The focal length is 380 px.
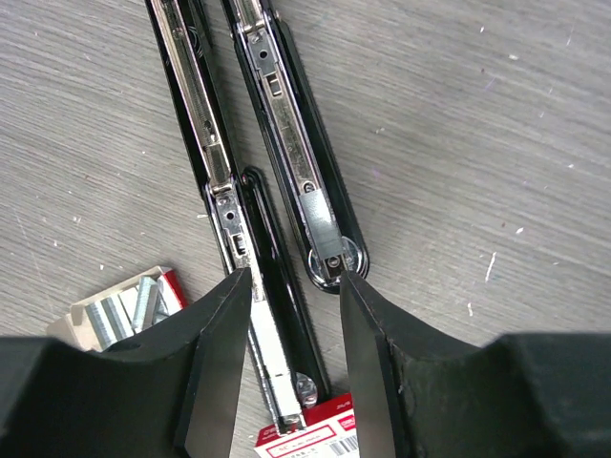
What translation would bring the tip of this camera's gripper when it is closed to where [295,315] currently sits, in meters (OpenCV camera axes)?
(-0.001, 0.029, 0.063)

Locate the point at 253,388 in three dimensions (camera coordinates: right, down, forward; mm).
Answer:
(-29, 98, 235)

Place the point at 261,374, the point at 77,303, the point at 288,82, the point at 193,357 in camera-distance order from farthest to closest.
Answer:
the point at 77,303, the point at 261,374, the point at 288,82, the point at 193,357

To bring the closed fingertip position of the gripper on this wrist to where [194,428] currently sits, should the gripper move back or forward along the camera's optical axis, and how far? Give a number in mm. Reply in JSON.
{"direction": "back", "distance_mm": 78}

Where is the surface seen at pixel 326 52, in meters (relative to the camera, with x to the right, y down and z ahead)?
(0.014, -0.099, 0.203)

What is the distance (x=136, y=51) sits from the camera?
8.52 inches

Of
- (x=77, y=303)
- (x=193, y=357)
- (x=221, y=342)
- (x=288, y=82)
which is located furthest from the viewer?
(x=77, y=303)

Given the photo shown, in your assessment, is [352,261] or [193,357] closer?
[193,357]

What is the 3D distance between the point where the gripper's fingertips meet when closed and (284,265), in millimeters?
63

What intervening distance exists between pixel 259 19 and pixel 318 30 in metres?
0.038

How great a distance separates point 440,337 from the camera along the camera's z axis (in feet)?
0.266

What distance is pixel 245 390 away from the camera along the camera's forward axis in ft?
0.772

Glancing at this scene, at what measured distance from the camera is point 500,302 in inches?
8.21

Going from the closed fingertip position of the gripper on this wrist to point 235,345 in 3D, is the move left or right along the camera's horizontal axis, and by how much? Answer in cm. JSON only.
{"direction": "left", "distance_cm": 1.7}

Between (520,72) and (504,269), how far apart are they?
104 millimetres

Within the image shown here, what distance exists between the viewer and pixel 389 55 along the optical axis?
7.85 inches

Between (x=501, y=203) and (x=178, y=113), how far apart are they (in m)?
0.178

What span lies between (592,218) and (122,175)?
0.266m

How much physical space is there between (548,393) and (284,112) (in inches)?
6.60

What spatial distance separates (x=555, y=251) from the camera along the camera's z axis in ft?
0.661

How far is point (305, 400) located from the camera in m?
0.211

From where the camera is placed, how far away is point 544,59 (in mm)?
190

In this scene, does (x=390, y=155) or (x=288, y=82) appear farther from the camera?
(x=390, y=155)

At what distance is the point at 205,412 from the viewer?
0.079 metres

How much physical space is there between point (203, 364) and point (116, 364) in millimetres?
37

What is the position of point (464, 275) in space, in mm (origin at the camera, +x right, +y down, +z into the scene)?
(92, 23, 209)
